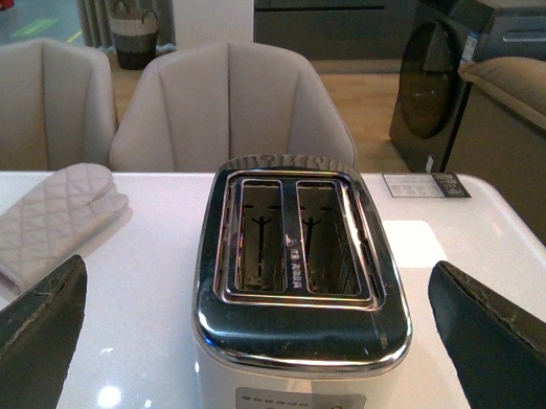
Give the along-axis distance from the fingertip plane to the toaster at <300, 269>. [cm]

16.4 cm

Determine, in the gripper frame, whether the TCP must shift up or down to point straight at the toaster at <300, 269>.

down

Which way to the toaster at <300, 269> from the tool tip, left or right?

right

